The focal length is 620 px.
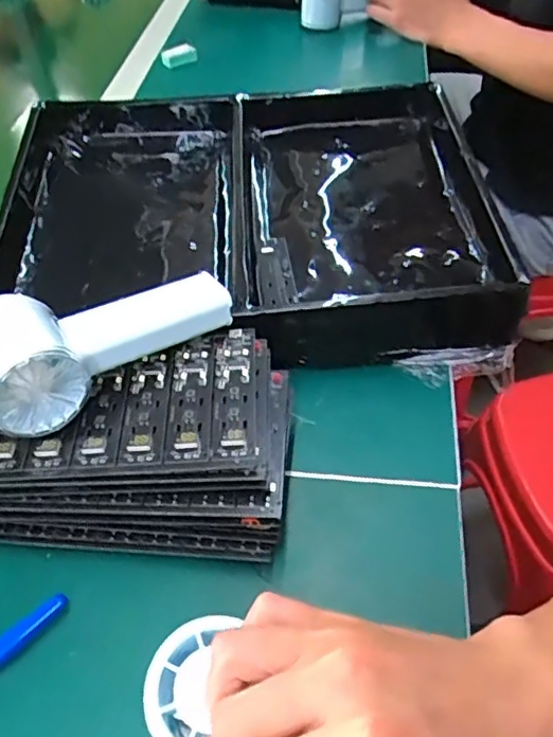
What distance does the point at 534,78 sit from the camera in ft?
2.305

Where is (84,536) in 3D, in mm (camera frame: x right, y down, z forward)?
(-110, 96, 355)

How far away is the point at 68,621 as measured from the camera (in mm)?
337

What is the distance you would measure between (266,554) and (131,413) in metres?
0.108

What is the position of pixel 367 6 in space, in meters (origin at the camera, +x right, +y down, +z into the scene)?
(0.120, -0.481, 0.834)

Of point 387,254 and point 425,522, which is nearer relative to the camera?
point 425,522

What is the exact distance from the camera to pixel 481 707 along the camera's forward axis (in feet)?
0.707

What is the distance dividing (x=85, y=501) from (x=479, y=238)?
0.330m

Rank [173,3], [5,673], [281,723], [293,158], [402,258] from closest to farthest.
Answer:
[281,723]
[5,673]
[402,258]
[293,158]
[173,3]

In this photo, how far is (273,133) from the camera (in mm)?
586

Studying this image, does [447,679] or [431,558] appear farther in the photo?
[431,558]

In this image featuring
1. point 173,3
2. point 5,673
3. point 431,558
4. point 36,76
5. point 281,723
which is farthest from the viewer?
point 36,76

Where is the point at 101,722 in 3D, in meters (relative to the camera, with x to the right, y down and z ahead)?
(-0.088, 0.177, 0.309)

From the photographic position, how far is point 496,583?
3.553 ft

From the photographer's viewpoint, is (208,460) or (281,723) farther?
(208,460)

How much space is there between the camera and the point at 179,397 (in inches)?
14.03

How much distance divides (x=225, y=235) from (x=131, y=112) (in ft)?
0.676

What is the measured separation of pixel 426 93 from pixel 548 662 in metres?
0.488

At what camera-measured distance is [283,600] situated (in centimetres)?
25.5

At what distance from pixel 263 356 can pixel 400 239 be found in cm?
16.8

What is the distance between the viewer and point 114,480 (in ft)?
1.085

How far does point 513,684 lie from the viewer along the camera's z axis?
0.229 meters

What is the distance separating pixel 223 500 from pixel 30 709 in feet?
0.462
